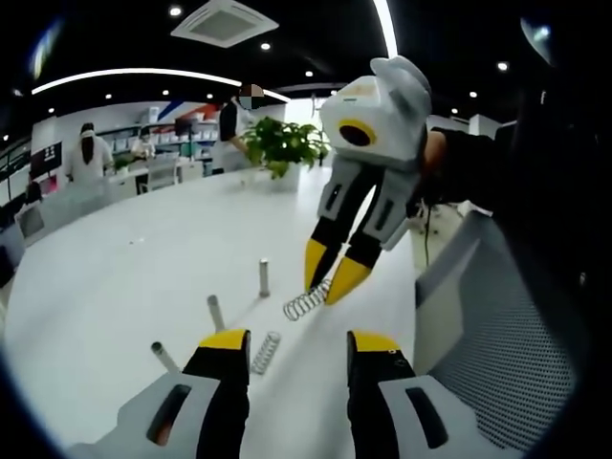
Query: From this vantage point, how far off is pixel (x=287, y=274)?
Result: Around 32.5 cm.
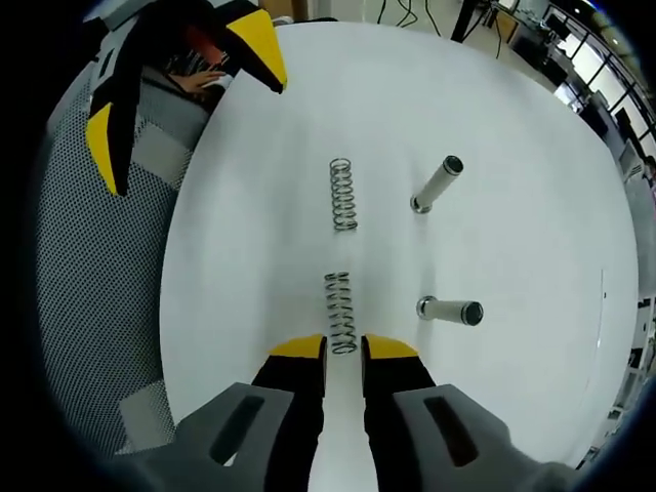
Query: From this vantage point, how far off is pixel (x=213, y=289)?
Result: Around 14.0 cm.
